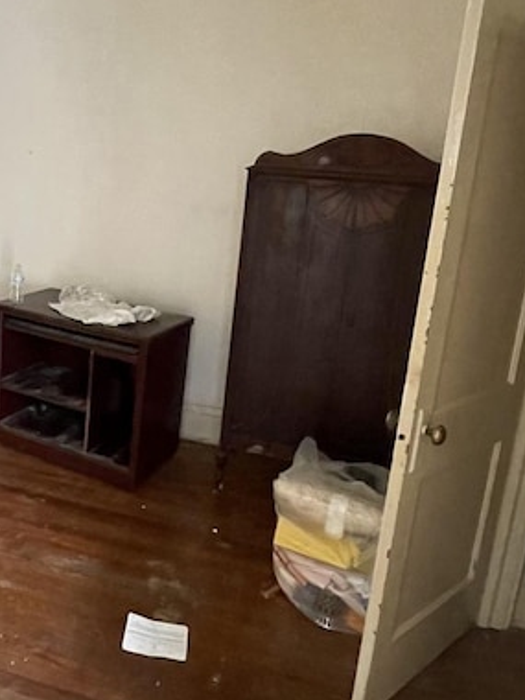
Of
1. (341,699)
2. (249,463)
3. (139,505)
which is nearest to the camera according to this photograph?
(341,699)

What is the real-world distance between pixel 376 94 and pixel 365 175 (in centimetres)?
58

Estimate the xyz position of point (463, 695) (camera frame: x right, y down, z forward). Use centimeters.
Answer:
(54, 97, 208)

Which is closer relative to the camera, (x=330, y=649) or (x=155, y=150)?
(x=330, y=649)

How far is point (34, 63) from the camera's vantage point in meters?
2.96

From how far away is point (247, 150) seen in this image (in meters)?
2.98

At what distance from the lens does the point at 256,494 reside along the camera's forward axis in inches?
116

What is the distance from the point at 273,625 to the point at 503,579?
0.78m

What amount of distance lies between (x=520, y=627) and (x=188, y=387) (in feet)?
5.49

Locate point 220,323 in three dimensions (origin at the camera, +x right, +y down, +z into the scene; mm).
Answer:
(-244, -156, 3181)

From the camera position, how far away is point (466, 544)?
2.15 m

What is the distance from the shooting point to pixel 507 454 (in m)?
2.20

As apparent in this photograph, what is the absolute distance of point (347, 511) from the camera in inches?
87.5

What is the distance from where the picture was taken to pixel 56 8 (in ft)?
9.43

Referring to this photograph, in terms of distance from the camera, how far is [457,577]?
7.11 feet

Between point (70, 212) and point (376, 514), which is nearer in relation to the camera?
point (376, 514)

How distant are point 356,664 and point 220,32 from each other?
263 centimetres

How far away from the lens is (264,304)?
8.99 ft

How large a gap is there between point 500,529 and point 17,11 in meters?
3.15

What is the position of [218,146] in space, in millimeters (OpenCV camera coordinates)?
(-234, -1022, 2984)

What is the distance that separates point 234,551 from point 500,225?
5.02 ft

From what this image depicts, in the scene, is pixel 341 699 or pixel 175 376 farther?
pixel 175 376

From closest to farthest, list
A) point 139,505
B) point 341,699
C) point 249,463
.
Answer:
point 341,699
point 139,505
point 249,463
